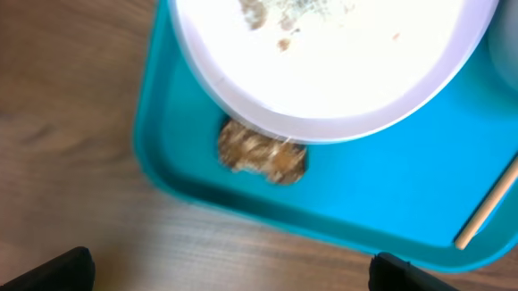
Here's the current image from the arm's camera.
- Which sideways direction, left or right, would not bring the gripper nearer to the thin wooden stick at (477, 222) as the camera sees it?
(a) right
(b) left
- b
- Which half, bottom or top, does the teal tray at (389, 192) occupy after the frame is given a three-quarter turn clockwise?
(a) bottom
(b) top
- b
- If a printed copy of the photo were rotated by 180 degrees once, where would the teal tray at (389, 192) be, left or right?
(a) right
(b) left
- b
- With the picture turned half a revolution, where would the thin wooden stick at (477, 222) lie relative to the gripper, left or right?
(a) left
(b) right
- a
